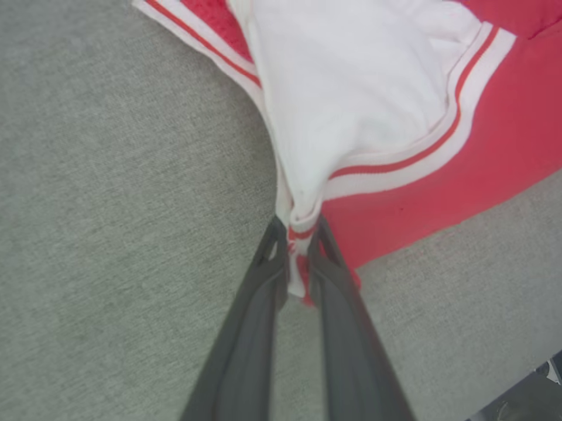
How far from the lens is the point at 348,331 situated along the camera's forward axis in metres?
0.063

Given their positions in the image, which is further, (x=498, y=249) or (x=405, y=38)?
(x=498, y=249)

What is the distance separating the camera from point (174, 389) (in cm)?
14.2

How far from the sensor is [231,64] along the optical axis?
136 mm

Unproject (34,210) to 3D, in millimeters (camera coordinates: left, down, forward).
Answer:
(113, 0, 139)

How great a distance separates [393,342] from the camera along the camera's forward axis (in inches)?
5.96

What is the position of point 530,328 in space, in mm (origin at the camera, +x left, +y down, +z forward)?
(-155, 74, 161)

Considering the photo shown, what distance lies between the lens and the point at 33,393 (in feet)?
0.460

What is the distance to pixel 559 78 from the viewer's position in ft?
0.476

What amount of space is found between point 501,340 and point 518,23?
187 millimetres

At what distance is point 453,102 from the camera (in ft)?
0.457

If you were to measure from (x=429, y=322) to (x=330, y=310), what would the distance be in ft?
0.380

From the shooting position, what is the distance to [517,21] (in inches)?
5.60

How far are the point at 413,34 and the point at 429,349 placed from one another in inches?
6.65

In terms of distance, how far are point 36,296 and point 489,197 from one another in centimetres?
23.2

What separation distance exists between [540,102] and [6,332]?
0.300 meters

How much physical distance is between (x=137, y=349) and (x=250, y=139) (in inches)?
4.44

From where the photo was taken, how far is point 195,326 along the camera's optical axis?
14.1 cm

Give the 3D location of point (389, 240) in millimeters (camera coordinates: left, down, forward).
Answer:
(-57, 16, 146)
